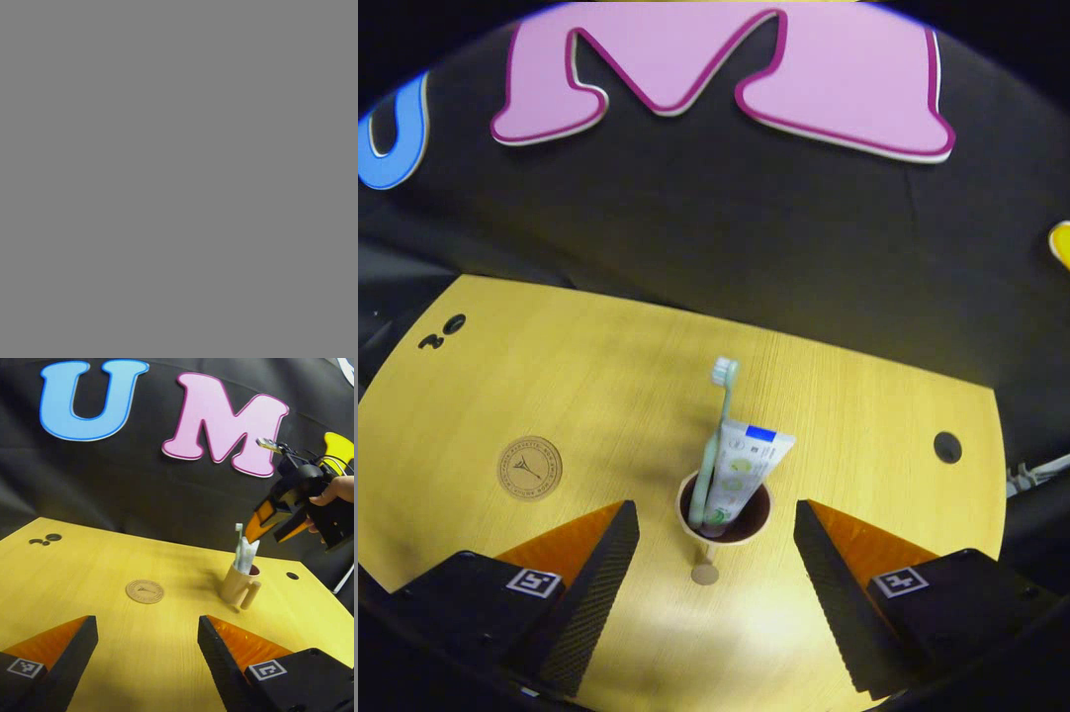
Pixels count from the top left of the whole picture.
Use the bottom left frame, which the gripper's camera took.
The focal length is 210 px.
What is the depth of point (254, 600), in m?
0.469
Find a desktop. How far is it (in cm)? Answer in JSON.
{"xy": [98, 568], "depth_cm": 51.6}
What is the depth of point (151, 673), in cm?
25.0
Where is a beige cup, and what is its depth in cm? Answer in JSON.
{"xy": [238, 586], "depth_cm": 42.9}
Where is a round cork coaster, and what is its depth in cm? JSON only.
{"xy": [145, 591], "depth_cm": 46.2}
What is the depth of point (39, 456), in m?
0.566
